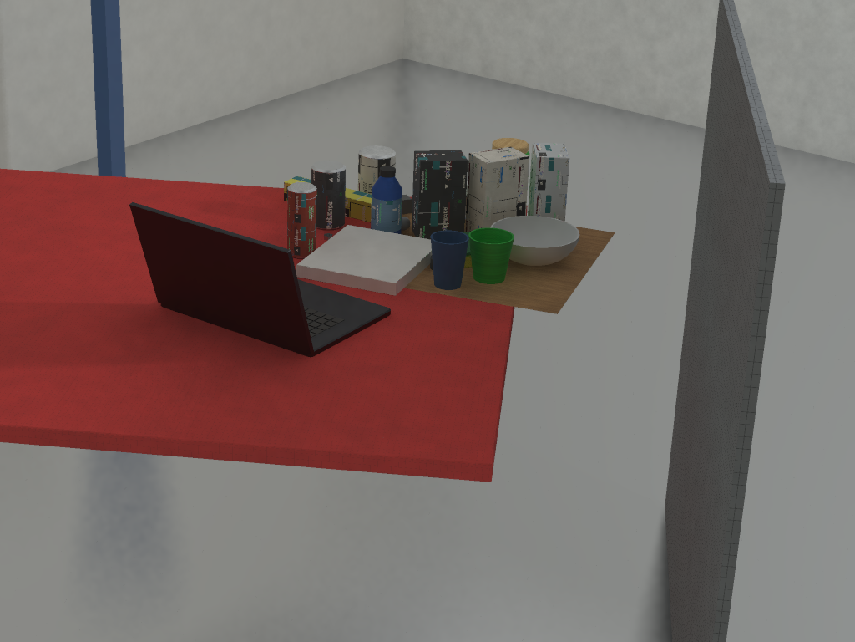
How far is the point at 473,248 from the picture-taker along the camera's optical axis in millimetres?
3027

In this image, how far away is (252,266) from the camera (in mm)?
2681

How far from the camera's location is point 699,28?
20.081 ft

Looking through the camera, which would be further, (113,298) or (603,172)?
(603,172)

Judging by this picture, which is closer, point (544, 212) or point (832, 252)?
point (544, 212)

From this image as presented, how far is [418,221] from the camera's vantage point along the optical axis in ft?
10.544

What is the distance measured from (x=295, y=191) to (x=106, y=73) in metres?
1.795

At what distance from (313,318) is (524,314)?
1.826 metres

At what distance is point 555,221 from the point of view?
320.9cm

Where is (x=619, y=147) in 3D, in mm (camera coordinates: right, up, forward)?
(676, 611, 5990)

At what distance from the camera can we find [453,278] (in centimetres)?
300.6

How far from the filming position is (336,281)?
301.6 cm

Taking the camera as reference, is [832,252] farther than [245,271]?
Yes

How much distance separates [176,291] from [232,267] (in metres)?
0.175

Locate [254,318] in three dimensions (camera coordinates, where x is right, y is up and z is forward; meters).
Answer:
(-0.282, 0.003, 2.765)

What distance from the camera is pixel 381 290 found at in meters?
2.988

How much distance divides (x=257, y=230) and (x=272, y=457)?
87.3 centimetres
